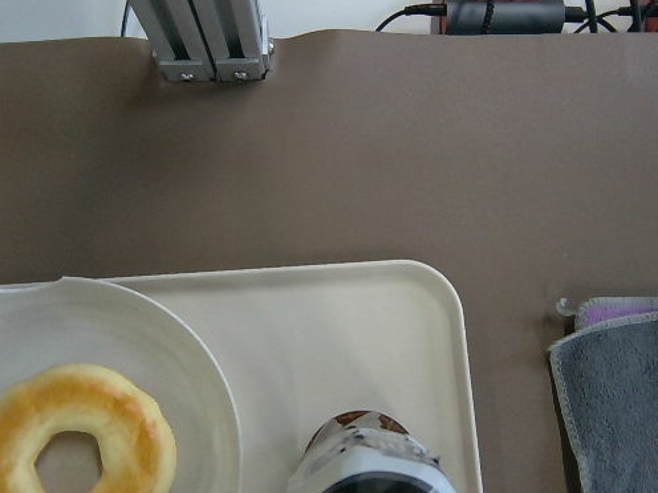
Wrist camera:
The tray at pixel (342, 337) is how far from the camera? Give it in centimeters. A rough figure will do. 36
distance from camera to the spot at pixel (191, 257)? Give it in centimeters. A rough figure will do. 37
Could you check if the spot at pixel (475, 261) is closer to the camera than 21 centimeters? no
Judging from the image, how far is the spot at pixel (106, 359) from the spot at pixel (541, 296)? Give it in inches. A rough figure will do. 10
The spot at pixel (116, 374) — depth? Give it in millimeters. 330
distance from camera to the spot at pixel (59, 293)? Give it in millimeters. 340
